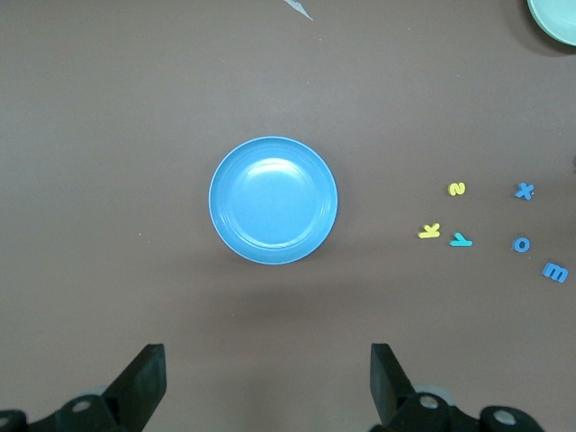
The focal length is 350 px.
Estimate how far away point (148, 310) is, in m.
0.581
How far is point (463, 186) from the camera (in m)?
0.558
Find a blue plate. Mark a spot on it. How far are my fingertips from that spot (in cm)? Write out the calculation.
Where the fingertips would meet: at (268, 351), depth ≈ 16.4 cm
Blue plate: at (273, 202), depth ≈ 55.2 cm
Ahead = object depth - fingertip depth = 55.2 - 16.4 = 38.8 cm
Right of the fingertips ≈ -1.8 cm
Down from the fingertips ≈ -9.0 cm
Total distance = √(ahead² + right² + down²) = √(38.8² + (-1.8)² + (-9.0)²) = 39.9 cm
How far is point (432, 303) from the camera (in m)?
0.586
